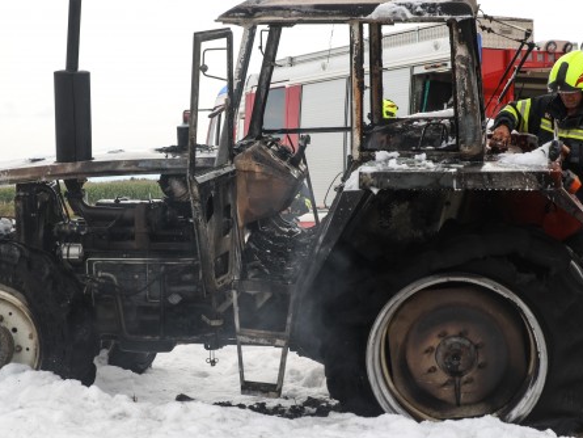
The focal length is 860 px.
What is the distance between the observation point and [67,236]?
5.42 metres

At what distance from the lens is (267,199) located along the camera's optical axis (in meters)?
5.13

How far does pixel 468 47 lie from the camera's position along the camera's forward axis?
173 inches

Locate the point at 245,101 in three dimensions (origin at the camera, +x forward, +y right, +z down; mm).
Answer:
(5118, -273, -697)

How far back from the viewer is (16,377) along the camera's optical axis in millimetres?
4759

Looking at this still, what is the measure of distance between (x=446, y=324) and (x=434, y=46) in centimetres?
346

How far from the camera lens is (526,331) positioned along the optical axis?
438cm

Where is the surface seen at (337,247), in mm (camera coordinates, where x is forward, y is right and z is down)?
(4451, 235, 145)

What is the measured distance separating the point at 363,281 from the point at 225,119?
1146 millimetres

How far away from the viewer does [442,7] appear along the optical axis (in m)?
4.32

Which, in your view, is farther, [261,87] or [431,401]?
[261,87]

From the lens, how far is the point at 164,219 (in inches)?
209

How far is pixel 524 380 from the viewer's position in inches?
172

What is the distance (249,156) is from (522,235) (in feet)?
5.16

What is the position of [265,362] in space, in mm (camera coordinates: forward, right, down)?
(6307, -192, 1049)

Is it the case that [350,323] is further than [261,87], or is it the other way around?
[261,87]

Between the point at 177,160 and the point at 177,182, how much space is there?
0.15 meters

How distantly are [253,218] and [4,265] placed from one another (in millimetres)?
1455

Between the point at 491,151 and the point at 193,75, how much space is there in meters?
1.77

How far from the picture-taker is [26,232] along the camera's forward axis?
541cm

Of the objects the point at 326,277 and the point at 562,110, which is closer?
the point at 326,277
